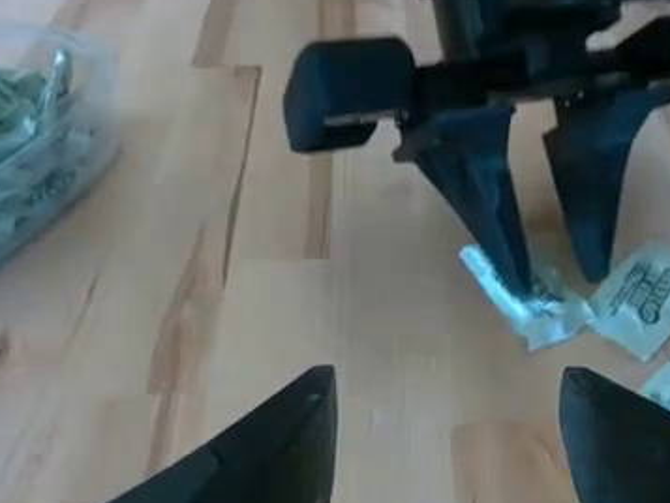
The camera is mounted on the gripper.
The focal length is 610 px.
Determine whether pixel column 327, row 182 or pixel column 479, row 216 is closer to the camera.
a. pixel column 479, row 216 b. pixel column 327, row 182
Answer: a
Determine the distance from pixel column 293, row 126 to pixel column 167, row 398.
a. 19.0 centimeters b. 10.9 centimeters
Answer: b
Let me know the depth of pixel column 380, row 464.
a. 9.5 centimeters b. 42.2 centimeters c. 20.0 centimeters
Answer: c
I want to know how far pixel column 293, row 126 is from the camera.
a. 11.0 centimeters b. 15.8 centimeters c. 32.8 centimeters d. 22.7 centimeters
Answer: d
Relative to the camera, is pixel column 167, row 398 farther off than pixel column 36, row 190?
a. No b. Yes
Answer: a
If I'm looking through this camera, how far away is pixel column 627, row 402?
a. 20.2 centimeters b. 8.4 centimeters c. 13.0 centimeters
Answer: b
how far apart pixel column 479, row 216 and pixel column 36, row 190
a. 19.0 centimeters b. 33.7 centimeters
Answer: a
